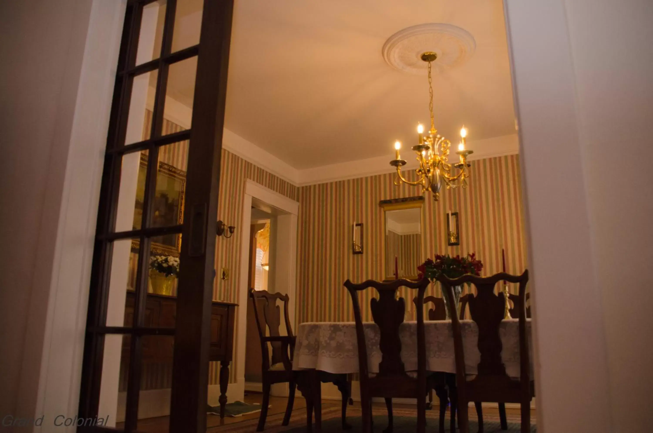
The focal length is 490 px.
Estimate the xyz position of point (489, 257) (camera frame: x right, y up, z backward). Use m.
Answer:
(1.78, -0.45, -5.34)

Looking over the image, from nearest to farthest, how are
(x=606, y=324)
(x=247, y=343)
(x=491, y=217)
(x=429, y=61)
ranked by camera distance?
(x=606, y=324) < (x=429, y=61) < (x=491, y=217) < (x=247, y=343)

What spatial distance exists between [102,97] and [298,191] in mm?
4557

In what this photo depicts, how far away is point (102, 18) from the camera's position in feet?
7.08

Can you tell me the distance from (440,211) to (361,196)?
1047 mm

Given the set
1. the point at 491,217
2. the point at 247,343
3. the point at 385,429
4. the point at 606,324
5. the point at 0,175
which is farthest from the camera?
the point at 247,343

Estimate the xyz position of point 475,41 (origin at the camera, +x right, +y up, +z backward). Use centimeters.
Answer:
(115, 135, -375)

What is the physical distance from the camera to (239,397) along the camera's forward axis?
5.07 metres

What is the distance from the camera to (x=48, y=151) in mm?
2043

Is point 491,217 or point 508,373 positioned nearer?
point 508,373

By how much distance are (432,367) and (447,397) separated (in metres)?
0.52

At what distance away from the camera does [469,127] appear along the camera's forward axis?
17.3 ft

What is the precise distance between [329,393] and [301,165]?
113 inches

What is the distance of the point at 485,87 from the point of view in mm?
4422

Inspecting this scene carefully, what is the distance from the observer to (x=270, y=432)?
321cm

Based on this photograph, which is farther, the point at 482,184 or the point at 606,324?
the point at 482,184

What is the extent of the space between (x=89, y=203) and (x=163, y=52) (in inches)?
27.2

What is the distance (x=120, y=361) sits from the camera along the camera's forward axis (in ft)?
6.31

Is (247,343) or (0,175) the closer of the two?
(0,175)

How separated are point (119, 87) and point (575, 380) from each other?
2.05 m

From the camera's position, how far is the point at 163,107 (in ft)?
6.49

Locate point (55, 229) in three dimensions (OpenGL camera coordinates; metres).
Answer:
(-1.06, -0.05, -1.91)

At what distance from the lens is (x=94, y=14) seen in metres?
2.14
